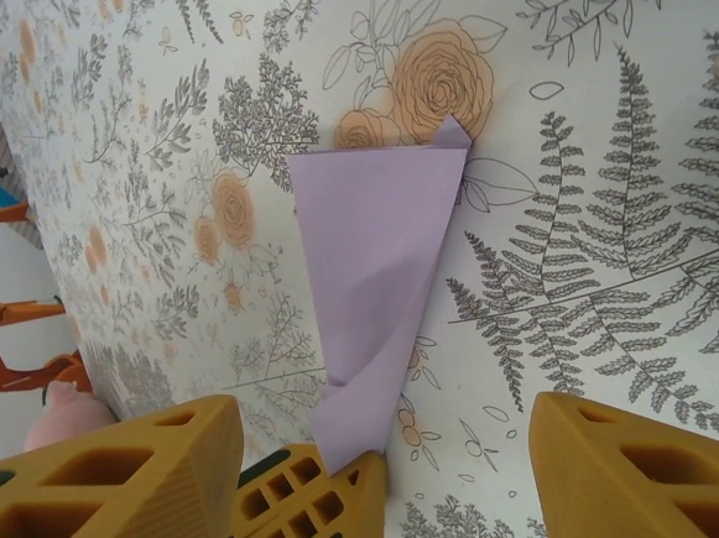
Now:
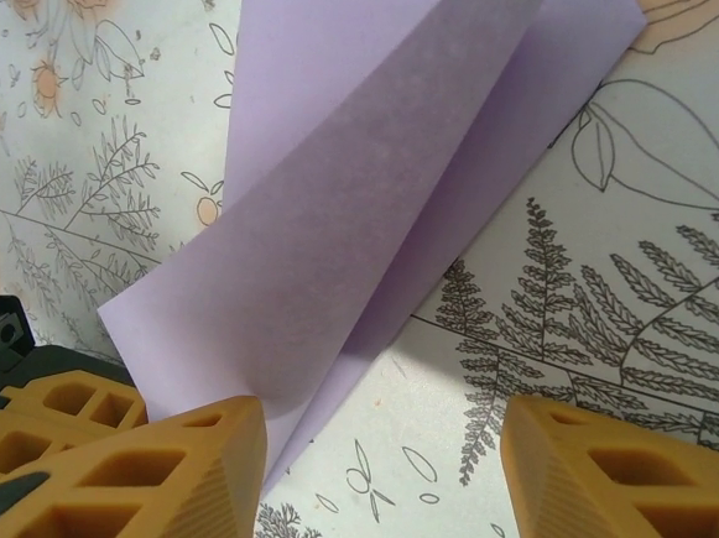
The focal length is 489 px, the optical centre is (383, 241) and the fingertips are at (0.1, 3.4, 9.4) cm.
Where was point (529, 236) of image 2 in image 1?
[474, 250]
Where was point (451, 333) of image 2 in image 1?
[470, 321]
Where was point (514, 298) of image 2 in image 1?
[485, 285]
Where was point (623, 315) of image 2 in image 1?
[530, 266]
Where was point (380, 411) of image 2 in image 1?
[462, 391]
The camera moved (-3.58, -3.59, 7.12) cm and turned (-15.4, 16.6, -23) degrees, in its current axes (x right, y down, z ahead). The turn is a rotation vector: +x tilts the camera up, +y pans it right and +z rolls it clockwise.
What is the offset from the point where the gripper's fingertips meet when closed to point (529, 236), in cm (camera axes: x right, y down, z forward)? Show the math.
Same point in image 1: (474, 250)
Lens distortion: small
Without the rotation = (474, 250) rotated by (15.4, -16.6, 23) degrees = (350, 127)
Shift in x = 350 - 529 = -179 px
Pixels from centre = 350 - 383 = -33 px
Depth = (focal length * move right - pixels from centre * move ahead) / shift = (489 * (-3.58) - (-33) * 7.12) / (-179) = (-1750.62 - (-234.96)) / (-179) = -1515.66 / (-179) = 8.5 cm
Right of the camera = (x - centre x) * depth / focal length = (529 - 383) * 8.5 / 489 = 2.5 cm
Down from the camera = (y - centre y) * depth / focal length = (236 - 241) * 8.5 / 489 = -0.1 cm
Offset = (right, down, depth) - fingertips = (2.5, -0.1, 8.5) - (0.1, 3.4, 9.4) = (2.4, -3.5, -0.9) cm
Between the fingers? no
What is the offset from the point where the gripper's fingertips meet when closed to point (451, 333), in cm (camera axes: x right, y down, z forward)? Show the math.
Same point in image 1: (470, 321)
Lens distortion: small
Without the rotation = (470, 321) rotated by (15.4, -16.6, 23) degrees = (318, 190)
Shift in y = 190 - 333 = -143 px
Pixels from centre = 190 - 241 = -51 px
Depth = (focal length * move down - pixels from centre * move ahead) / shift = (489 * (-3.59) - (-51) * 7.12) / (-143) = (-1755.51 - (-363.12)) / (-143) = -1392.39 / (-143) = 9.7 cm
Right of the camera = (x - centre x) * depth / focal length = (451 - 383) * 9.7 / 489 = 1.3 cm
Down from the camera = (y - centre y) * depth / focal length = (333 - 241) * 9.7 / 489 = 1.8 cm
Offset = (right, down, depth) - fingertips = (1.3, 1.8, 9.7) - (0.1, 3.4, 9.4) = (1.2, -1.6, 0.3) cm
Between the fingers? maybe
